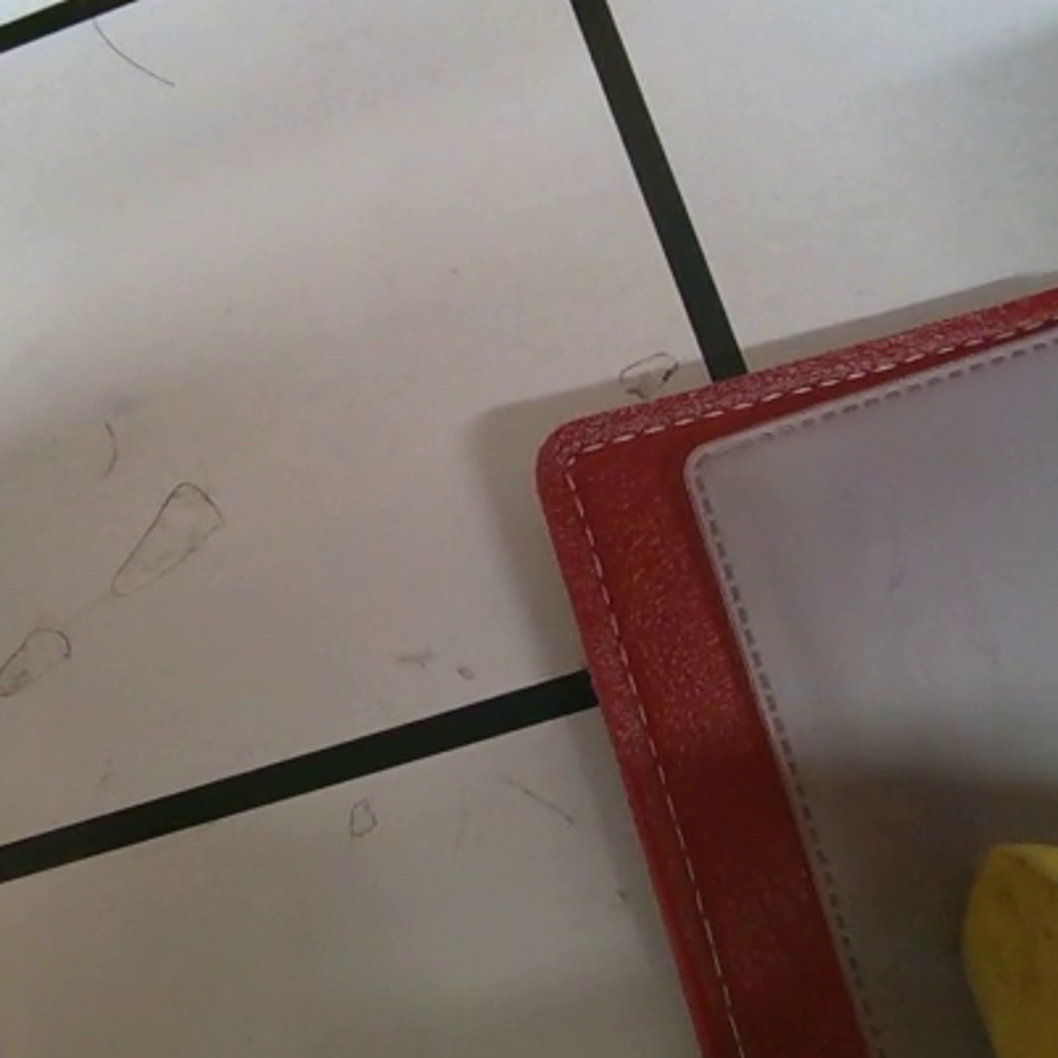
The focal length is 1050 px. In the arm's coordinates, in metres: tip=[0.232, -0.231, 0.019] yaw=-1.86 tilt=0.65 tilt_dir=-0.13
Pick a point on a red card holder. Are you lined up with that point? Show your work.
Red card holder: at (787, 1035)
Going straight down, the gripper lands at: (470, 870)
Offset right in the picture ≈ 0.030 m
Offset up in the picture ≈ -0.013 m
Picture right, in the arm's axes = (cos(yaw), sin(yaw)) = (cos(-1.86), sin(-1.86)) = (-0.285, -0.958)
Picture up, in the arm's axes = (-sin(yaw), cos(yaw)) = (0.958, -0.285)
Move = offset right * picture right + offset up * picture up = 0.030 * (-0.285, -0.958) + (-0.013) * (0.958, -0.285) = (-0.021, -0.025) m
Target = tip + move = (0.232, -0.231) + (-0.021, -0.025) = (0.211, -0.256) m
Length of the move = sqrt((-0.021)^2 + (-0.025)^2) = 0.033 m
Lined up (within 0.02 m)? 0.033 >= 0.02, so no
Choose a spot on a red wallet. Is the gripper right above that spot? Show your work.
Red wallet: at (932, 594)
Going straight down, the gripper lands at: (470, 870)
Offset right in the picture ≈ 0.045 m
Offset up in the picture ≈ 0.028 m
Picture right, in the arm's axes = (cos(yaw), sin(yaw)) = (cos(-1.86), sin(-1.86)) = (-0.285, -0.958)
Picture up, in the arm's axes = (-sin(yaw), cos(yaw)) = (0.958, -0.285)
Move = offset right * picture right + offset up * picture up = 0.045 * (-0.285, -0.958) + 0.028 * (0.958, -0.285) = (0.014, -0.051) m
Target = tip + move = (0.232, -0.231) + (0.014, -0.051) = (0.246, -0.282) m
Length of the move = sqrt(0.014^2 + (-0.051)^2) = 0.053 m
Lined up (within 0.02 m)? 0.053 >= 0.02, so no
